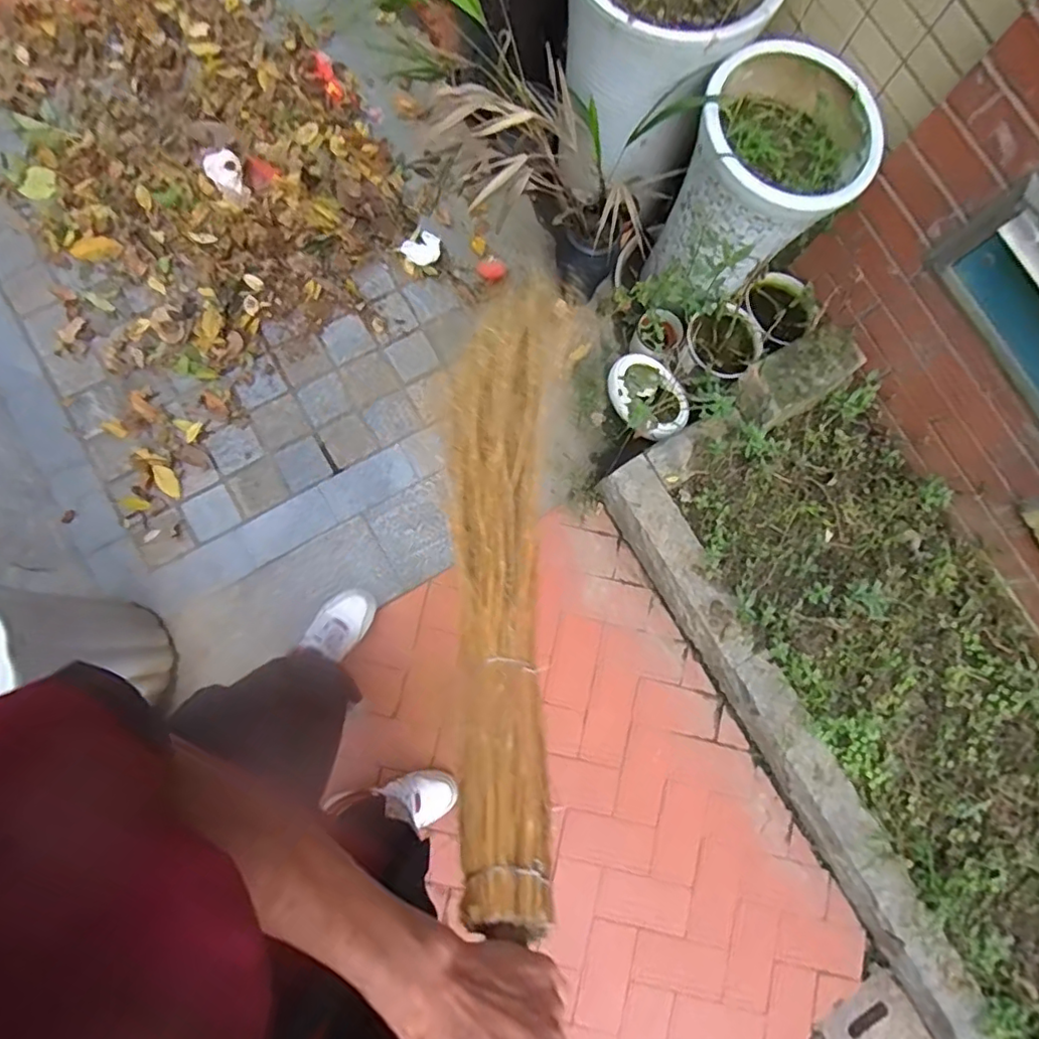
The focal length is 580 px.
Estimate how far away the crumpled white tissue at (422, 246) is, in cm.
137.8
